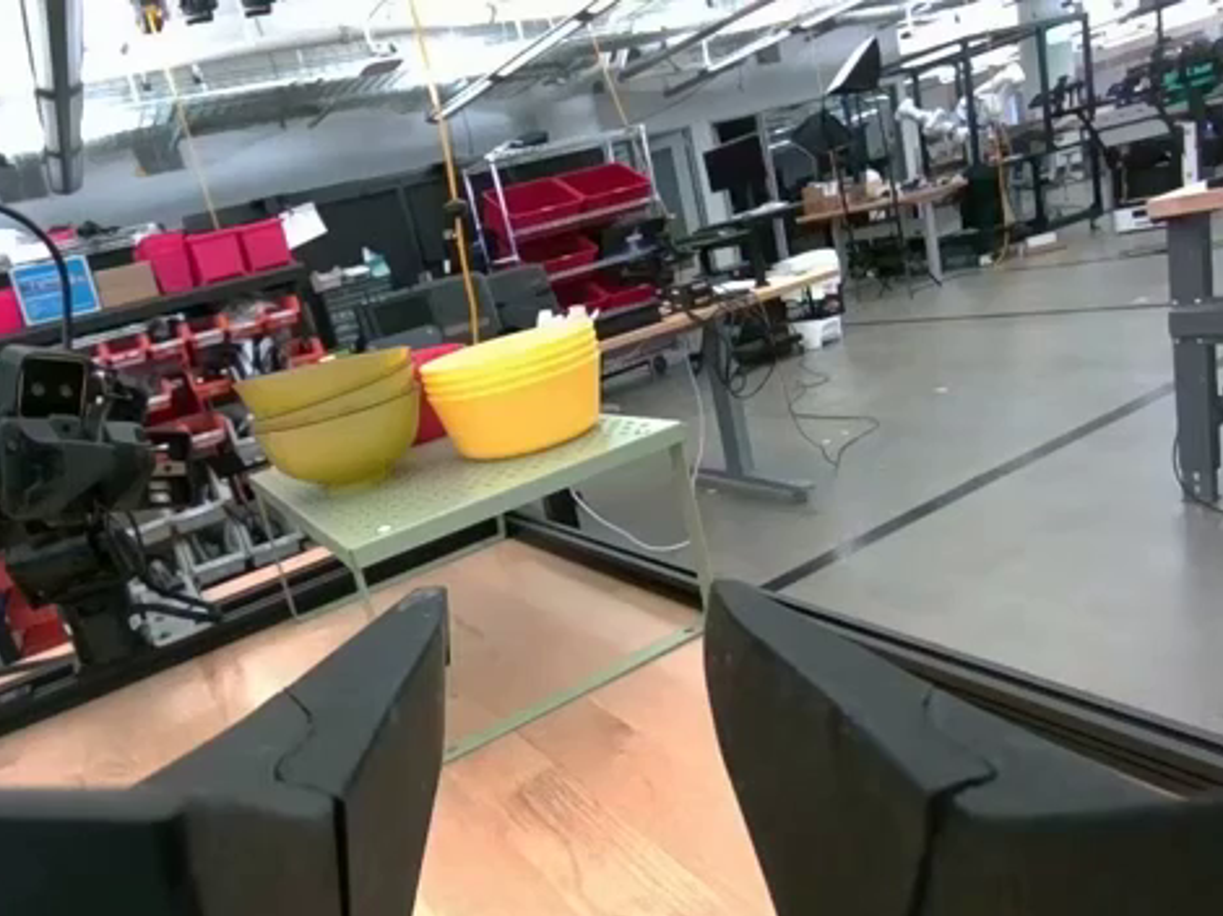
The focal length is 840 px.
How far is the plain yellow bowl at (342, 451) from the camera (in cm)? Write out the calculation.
Actual size ~ 9.3 cm
Edges: (272, 461), (415, 430)
Size in the image = sqrt((415 - 272)**2 + (461 - 430)**2) = 146 px
Distance = focal length * actual size / size in the image = 840 * 9.3 / 146 = 53.5 cm
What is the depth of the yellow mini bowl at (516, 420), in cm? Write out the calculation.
Actual size ~ 9.4 cm
Edges: (449, 433), (600, 394)
Size in the image = sqrt((600 - 449)**2 + (433 - 394)**2) = 156 px
Distance = focal length * actual size / size in the image = 840 * 9.4 / 156 = 50.6 cm
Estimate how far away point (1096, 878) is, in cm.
4.6
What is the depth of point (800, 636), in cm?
8.7
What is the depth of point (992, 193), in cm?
553.0
